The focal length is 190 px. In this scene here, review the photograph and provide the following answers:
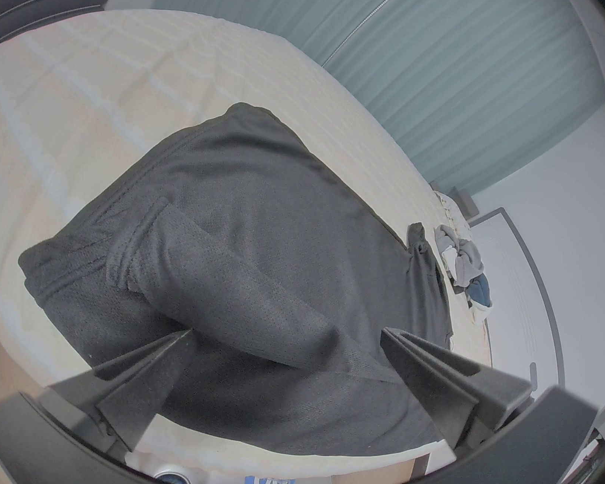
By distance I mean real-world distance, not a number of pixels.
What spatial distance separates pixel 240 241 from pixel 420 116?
1.676m

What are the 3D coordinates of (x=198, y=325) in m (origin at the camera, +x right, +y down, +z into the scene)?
(-0.054, 0.044, 0.087)

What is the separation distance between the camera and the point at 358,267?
0.215 meters

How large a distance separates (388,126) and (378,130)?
2.079 ft

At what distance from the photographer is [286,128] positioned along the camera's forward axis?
8.97 inches

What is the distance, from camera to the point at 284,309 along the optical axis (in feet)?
0.374

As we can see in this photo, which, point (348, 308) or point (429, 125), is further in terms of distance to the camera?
point (429, 125)

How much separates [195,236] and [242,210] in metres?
0.054

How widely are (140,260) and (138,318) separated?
0.103 ft

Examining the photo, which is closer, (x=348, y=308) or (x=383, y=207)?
(x=348, y=308)

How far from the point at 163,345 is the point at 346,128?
1.784 ft

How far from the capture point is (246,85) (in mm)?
245

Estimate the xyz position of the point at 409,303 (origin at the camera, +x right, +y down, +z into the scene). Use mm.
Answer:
(166, 95, 273)

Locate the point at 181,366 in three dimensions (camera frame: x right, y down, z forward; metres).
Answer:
(-0.056, 0.059, 0.071)

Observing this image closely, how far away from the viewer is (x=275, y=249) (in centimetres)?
15.1

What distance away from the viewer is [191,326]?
0.285 ft

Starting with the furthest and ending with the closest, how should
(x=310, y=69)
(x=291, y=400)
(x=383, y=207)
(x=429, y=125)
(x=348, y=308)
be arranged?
1. (x=429, y=125)
2. (x=310, y=69)
3. (x=383, y=207)
4. (x=348, y=308)
5. (x=291, y=400)

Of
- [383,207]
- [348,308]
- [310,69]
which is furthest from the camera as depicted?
[310,69]

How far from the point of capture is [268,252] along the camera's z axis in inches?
5.73

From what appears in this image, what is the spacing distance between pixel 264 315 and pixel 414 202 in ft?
2.169

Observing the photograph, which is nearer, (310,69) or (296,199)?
(296,199)

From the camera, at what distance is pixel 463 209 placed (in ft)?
4.819

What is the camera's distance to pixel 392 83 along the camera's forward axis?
1.045 metres
